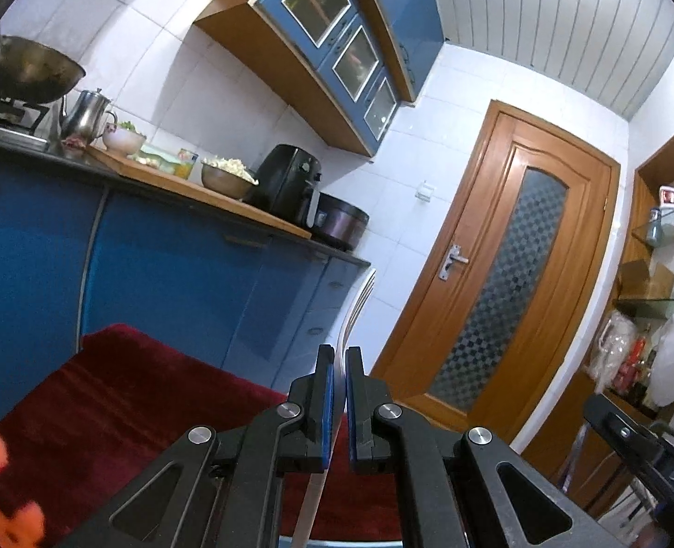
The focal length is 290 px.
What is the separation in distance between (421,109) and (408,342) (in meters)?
1.283

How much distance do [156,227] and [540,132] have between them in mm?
1733

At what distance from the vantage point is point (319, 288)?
3.749 ft

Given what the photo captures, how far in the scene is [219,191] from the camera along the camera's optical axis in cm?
79.0

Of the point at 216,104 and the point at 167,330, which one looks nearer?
the point at 167,330

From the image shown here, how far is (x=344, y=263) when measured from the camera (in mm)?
1255

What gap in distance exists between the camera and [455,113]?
132.4 centimetres

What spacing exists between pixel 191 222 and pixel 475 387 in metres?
1.370

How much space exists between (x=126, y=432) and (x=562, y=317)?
5.103 ft

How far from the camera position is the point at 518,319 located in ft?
3.834

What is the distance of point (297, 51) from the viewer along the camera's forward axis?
705mm

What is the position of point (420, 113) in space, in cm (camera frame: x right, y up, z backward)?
(46.5, 91.3, -139.8)

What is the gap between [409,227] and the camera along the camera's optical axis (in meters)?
1.397

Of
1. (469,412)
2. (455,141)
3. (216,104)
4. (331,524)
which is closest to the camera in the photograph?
(331,524)

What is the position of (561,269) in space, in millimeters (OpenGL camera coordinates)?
(1087, 29, -1084)

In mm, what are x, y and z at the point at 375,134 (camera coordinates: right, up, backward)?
(200, 730, -1373)

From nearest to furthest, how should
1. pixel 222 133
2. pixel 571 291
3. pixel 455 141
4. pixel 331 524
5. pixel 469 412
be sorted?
pixel 331 524 → pixel 222 133 → pixel 571 291 → pixel 469 412 → pixel 455 141

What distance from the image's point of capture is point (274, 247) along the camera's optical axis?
78.1 centimetres

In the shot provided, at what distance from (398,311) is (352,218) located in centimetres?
50.7

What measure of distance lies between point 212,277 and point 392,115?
1337mm

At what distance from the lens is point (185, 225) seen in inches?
19.49

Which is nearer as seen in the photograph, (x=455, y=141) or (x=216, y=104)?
(x=216, y=104)
